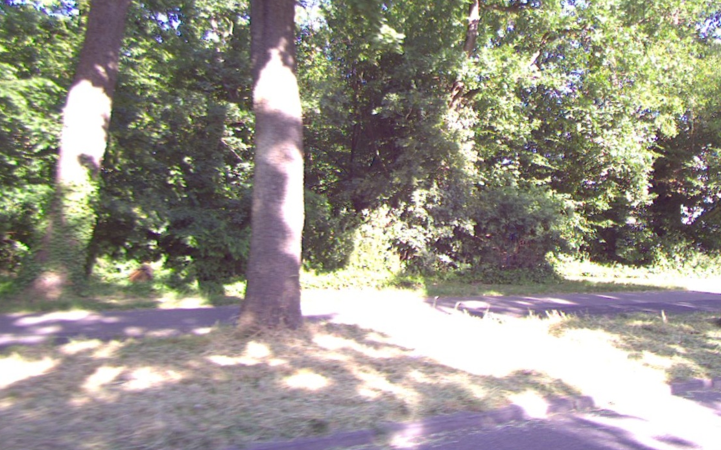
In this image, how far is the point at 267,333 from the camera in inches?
281

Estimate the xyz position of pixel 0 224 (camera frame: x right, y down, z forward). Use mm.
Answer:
(-7508, -4, 14224)

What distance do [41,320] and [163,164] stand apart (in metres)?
10.6

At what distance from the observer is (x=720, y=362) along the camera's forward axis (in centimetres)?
676

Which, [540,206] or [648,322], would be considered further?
[540,206]

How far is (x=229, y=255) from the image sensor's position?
14653 millimetres

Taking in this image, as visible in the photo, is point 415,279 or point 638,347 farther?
point 415,279

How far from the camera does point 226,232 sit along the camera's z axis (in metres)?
13.7

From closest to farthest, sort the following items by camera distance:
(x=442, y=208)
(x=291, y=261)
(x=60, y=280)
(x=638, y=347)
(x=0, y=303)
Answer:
(x=638, y=347)
(x=291, y=261)
(x=0, y=303)
(x=60, y=280)
(x=442, y=208)

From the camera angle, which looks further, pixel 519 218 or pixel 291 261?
pixel 519 218

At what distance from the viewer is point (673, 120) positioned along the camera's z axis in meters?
21.6

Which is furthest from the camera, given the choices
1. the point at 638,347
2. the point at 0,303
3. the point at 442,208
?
the point at 442,208

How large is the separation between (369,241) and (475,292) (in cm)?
395

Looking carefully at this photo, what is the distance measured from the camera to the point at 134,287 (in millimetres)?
11009

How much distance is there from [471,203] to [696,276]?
6.53 m

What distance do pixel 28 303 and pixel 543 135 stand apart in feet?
59.1

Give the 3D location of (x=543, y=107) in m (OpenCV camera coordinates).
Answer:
(6.91, -4.28, 23.55)

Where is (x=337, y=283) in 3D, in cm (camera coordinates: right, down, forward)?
(-42, 107, 1223)

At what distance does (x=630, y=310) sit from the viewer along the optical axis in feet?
31.9

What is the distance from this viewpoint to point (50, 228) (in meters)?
11.2

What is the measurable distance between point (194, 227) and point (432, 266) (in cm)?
599

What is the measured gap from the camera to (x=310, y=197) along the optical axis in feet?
58.2

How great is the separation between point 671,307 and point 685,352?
3475mm
